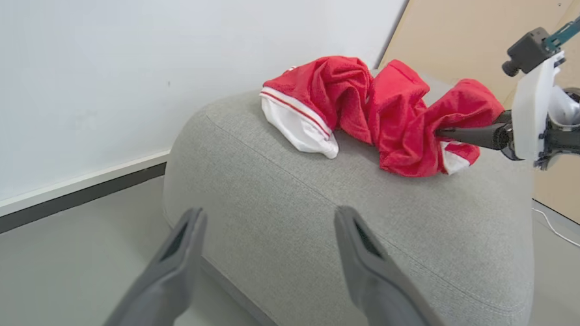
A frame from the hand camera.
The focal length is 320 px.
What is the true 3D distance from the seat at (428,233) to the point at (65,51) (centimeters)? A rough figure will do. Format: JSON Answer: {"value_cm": 61}
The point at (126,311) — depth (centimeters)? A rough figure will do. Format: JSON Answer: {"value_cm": 6}
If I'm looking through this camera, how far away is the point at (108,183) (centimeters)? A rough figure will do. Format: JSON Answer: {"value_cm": 70}
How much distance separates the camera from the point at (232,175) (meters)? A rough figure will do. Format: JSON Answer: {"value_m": 0.45}
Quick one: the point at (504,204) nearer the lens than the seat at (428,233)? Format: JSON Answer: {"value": false}
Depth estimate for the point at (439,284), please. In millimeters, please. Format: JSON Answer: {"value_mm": 359}
